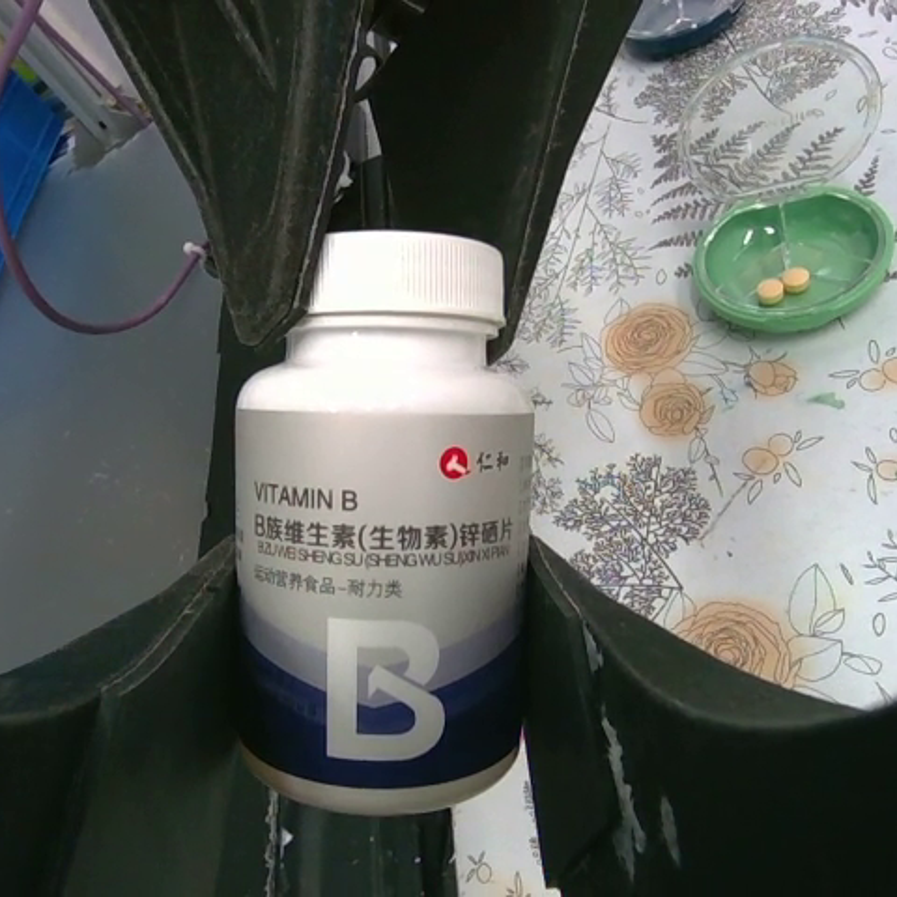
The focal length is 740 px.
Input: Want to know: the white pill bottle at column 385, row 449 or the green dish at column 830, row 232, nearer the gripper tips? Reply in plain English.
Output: Of the white pill bottle and the green dish at column 830, row 232, the fingers are closer to the white pill bottle.
